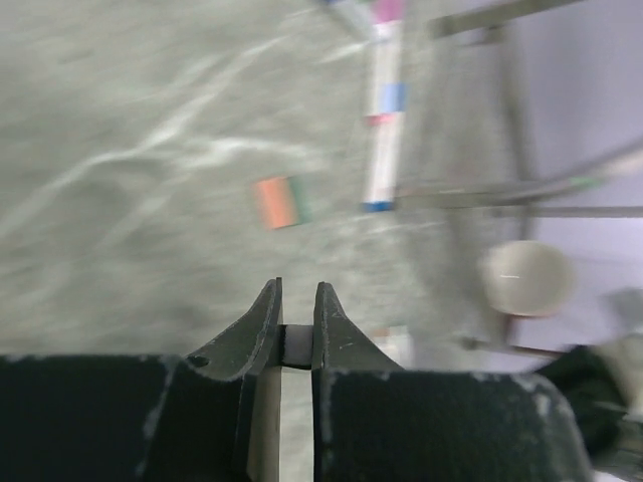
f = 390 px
### depth from camera for the point at (232, 60)
I need it in centimetres.
Somewhere near 21.4 centimetres.

### Give the depth of the point at (383, 153) relative to the camera. I need it in centimetres.
Approximately 35.0 centimetres.

### Verify: the point at (349, 130) has smaller depth from the camera than the point at (401, 209). Reply YES or NO.
YES

### Based on this photo, what's the distance between the point at (232, 60) and the point at (621, 358), in centimetres?
Somewhere around 32.4 centimetres.

### Work out whether the point at (580, 55) or the point at (621, 358) is the more distant one.
Probably the point at (580, 55).

### How far away from the viewer does the point at (450, 306) sit, in centimetres?
Around 54.4 centimetres.

### distance from the point at (401, 209) to the point at (349, 130), in centimetres?
It comes to 11.9 centimetres.

### So how far is the point at (580, 55) from the point at (383, 153), in centimetres?
That's roughly 44.3 centimetres.

